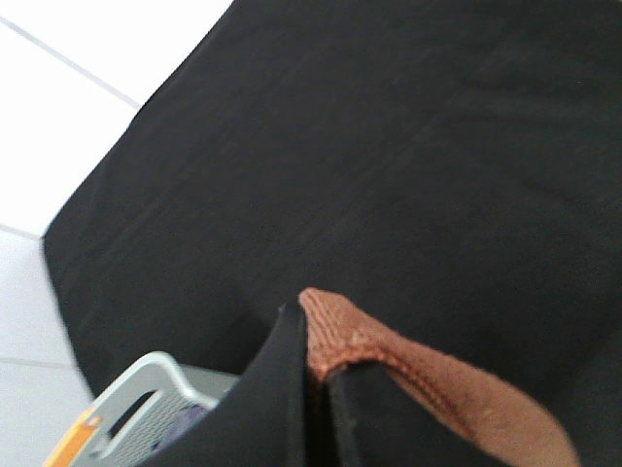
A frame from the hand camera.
[request] Identify the one closer to the camera: pixel x=17, y=32 or pixel x=234, y=349. Answer in JSON.
[reply] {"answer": "pixel x=234, y=349"}
[request] What's the camera's distance to pixel x=133, y=195 (cm)? No need to be exact. Answer in JSON.
[reply] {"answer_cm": 92}
[request] Farther one, pixel x=136, y=342 or pixel x=291, y=419? Answer in JSON.
[reply] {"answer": "pixel x=136, y=342"}
